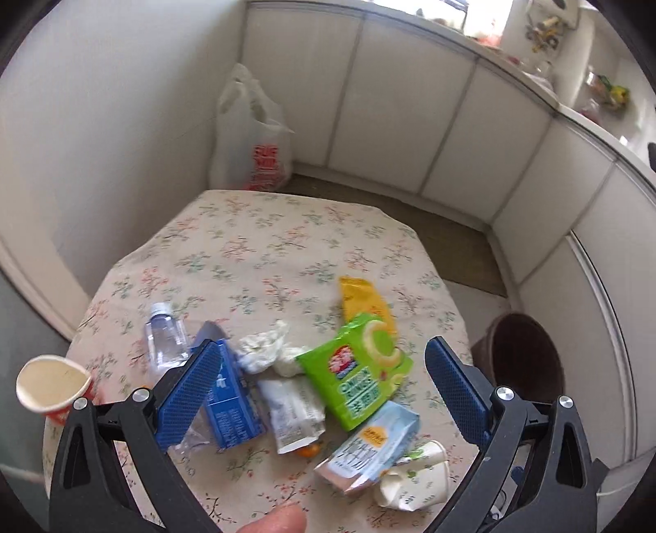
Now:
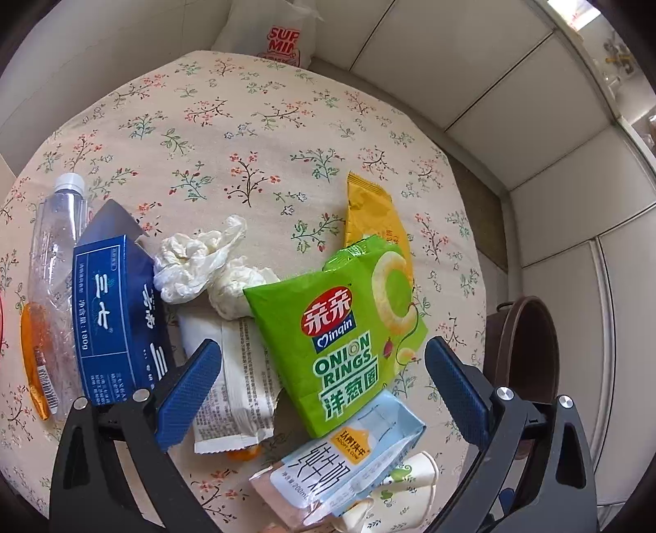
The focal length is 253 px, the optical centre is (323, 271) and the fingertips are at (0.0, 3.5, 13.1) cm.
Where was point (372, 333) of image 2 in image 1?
[370, 367]
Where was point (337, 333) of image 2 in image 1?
[348, 369]
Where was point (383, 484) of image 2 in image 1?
[404, 462]
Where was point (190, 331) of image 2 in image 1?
[267, 387]
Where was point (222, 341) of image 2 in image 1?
[286, 389]
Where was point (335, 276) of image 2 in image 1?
[341, 340]
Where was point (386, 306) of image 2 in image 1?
[375, 351]
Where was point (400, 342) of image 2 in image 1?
[391, 371]
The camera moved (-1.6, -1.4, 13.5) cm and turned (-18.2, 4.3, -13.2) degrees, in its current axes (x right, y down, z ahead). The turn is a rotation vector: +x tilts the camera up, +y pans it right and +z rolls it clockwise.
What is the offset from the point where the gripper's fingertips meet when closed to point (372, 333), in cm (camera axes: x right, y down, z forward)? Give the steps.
In image 1: (370, 367)
Lens distortion: too large to triangulate
Depth by eye ≈ 15.7 cm
Right of the camera ≈ 3.2 cm
Down from the camera ≈ 4.0 cm
Offset = (right, down, depth) − fingertips = (3.2, 4.0, 15.7) − (0.0, 3.5, 13.1) = (3.2, 0.5, 2.6) cm
Between the fingers? no
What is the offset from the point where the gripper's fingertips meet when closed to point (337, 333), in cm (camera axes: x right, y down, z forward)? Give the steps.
In image 1: (348, 369)
Lens distortion: too large to triangulate
Depth by eye ≈ 14.2 cm
Right of the camera = (x − centre x) × depth ÷ focal length = (337 − 323) × 14.2 ÷ 253 = 0.8 cm
Down from the camera = (y − centre y) × depth ÷ focal length = (333 − 271) × 14.2 ÷ 253 = 3.5 cm
Offset = (right, down, depth) − fingertips = (0.8, 3.5, 14.2) − (0.0, 3.5, 13.1) = (0.8, 0.0, 1.1) cm
Between the fingers? maybe
